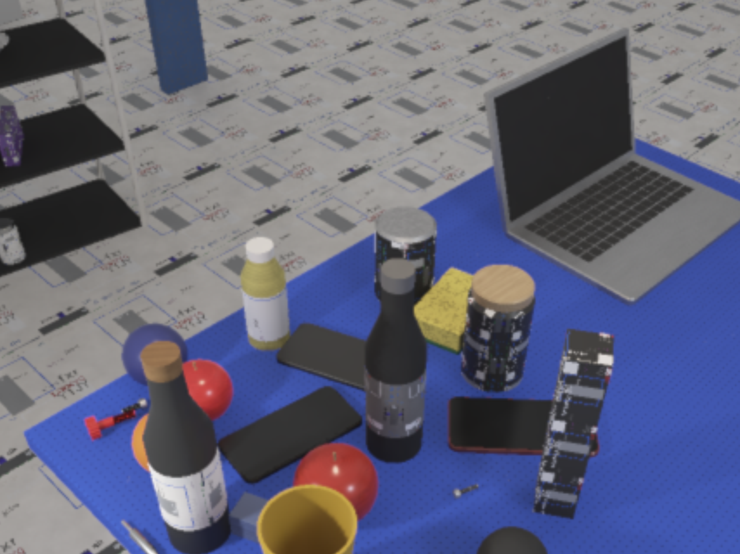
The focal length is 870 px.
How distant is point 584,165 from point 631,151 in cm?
12.2

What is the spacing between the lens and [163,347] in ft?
2.274

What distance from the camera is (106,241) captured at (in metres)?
2.588

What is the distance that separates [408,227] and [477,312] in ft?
0.563

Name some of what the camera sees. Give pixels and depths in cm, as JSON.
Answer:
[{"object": "bottle", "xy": [264, 296], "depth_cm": 97.8}, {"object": "phone", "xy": [499, 426], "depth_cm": 92.0}, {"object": "cup", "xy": [305, 539], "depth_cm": 76.2}]

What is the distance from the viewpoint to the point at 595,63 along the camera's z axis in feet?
4.112

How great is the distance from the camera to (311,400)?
952mm

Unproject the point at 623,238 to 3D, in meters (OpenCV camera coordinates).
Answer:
(0.347, -0.053, 1.187)

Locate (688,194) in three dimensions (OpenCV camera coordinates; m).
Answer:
(0.470, -0.121, 1.276)

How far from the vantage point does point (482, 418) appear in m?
0.930

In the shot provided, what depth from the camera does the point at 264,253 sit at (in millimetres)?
955

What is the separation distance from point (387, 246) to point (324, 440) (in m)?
0.250

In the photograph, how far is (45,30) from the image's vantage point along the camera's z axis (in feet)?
8.045

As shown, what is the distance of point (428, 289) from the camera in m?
1.080
